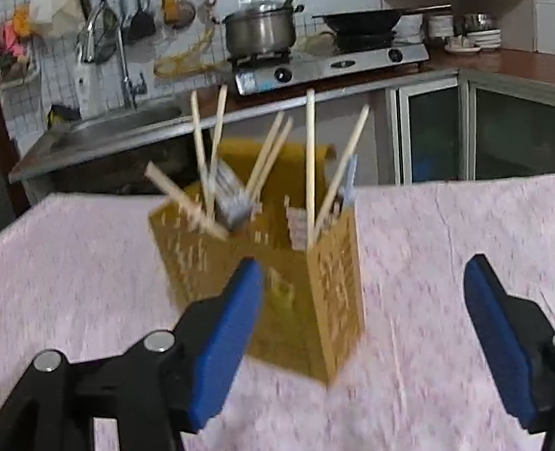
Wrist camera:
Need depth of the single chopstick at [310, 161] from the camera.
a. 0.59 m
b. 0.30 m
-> b
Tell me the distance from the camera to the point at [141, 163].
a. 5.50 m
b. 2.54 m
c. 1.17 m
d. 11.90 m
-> c
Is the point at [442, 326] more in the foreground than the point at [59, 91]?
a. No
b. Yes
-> b
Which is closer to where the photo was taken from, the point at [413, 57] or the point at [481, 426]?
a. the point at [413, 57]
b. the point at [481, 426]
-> b
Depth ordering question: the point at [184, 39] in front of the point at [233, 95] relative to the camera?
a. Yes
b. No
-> b
